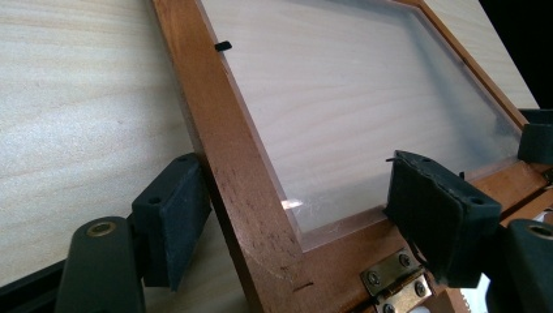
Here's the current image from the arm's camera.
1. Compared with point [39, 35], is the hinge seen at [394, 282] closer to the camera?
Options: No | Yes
Yes
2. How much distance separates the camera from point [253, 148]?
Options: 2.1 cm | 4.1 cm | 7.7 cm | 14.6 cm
7.7 cm
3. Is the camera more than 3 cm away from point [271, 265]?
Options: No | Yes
Yes
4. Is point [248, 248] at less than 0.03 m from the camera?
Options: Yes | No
No
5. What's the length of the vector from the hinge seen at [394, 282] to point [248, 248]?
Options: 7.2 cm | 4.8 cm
4.8 cm
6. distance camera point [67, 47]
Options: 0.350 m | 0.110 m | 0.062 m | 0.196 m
0.110 m
